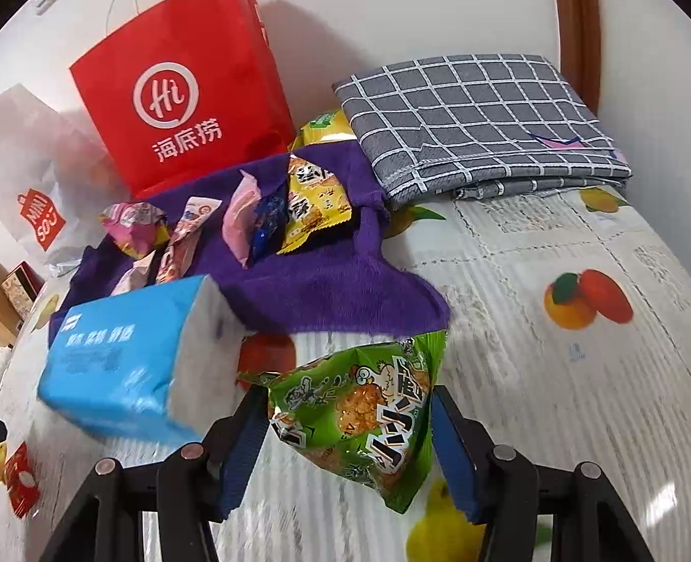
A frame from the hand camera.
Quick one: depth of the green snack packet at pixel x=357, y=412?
3.6 inches

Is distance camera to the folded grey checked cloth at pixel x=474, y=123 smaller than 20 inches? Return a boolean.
True

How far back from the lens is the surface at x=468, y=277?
8.0 inches

